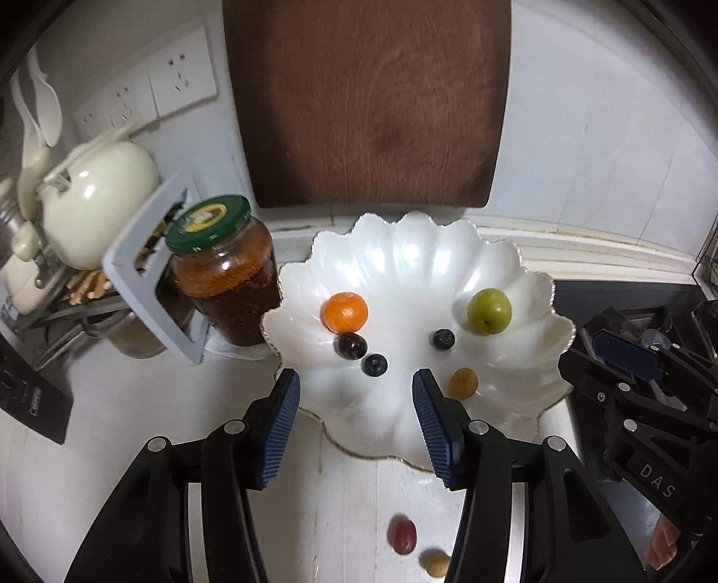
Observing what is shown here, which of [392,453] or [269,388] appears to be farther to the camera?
[269,388]

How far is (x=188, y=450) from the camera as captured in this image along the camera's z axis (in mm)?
67

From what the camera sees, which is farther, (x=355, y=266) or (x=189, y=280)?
(x=355, y=266)

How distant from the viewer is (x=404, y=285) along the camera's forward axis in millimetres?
325

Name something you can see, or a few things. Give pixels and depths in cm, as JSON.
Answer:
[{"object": "blueberry", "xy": [374, 365], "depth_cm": 24.9}, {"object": "dark grape", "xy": [352, 346], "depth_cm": 25.3}, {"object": "scalloped white dish", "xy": [404, 264], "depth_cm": 33.4}, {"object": "small yellow fruit", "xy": [463, 384], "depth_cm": 22.2}, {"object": "red fruit", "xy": [403, 533], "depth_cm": 15.5}, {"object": "jar", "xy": [227, 273], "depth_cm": 21.1}]

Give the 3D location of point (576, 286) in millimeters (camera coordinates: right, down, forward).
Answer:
(331, -27, 316)

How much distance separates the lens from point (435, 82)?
0.185 m

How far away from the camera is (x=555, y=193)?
288mm

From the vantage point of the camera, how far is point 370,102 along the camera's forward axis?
0.678 ft

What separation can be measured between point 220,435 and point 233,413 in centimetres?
20.2

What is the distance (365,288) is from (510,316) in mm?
164

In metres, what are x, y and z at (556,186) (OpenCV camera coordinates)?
(0.276, -0.163, 0.280)

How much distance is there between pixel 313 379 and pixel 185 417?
0.156m

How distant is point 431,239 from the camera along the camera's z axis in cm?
32.7

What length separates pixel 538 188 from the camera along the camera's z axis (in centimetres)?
28.8

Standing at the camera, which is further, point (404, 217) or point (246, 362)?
point (404, 217)

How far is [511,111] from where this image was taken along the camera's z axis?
217mm
